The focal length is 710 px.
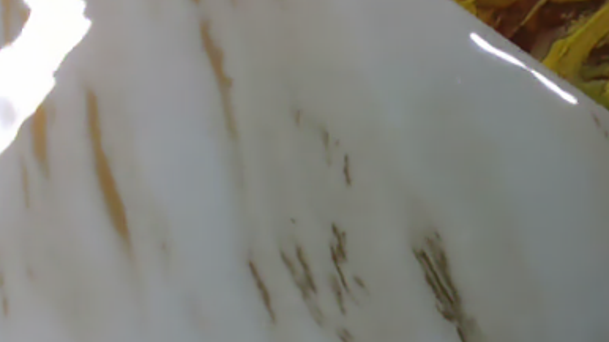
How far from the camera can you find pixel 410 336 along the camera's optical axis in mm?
298

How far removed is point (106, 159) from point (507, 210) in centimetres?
17.5

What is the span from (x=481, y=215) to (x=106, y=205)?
16.3cm

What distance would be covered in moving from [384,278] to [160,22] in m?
0.15

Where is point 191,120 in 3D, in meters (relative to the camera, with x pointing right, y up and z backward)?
(-0.049, 0.022, -0.318)

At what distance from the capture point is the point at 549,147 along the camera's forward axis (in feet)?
0.96

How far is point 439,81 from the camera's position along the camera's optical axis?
0.30 metres

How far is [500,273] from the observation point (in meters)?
0.29

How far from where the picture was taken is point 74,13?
329 millimetres

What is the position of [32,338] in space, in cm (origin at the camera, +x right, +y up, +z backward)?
(-11.8, -7.3, -32.6)

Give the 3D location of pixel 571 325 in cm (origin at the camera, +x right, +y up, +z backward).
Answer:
(11.2, -6.5, -28.7)

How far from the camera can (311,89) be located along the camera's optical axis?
310mm

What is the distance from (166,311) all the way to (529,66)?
0.617 ft

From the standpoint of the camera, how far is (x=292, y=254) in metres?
0.31

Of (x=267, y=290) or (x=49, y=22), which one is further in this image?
(x=49, y=22)

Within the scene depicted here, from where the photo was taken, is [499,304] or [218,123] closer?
[499,304]

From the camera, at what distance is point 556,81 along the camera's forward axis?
0.960 feet

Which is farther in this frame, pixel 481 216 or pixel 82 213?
pixel 82 213

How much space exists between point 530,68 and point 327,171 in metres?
0.10

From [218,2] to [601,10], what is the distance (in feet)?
0.54

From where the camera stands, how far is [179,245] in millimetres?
317
